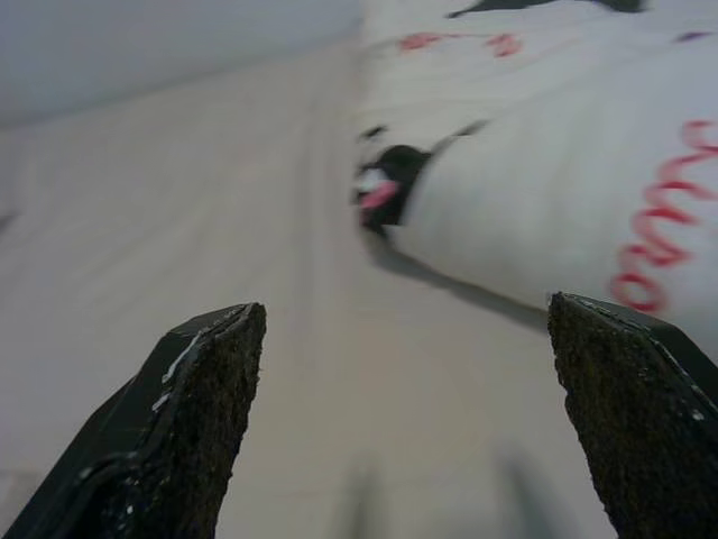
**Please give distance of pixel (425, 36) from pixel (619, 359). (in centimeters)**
51.3 centimeters.

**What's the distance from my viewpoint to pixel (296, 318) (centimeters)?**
34.6 centimeters.

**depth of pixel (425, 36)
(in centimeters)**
51.0 centimeters.

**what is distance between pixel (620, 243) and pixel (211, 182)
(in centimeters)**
46.1 centimeters.

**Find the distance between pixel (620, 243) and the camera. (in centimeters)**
20.7 centimeters.

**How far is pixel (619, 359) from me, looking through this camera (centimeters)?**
7.7 centimeters.

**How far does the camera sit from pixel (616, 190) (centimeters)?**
21.2 centimeters.

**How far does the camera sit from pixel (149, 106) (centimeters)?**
81.8 centimeters.

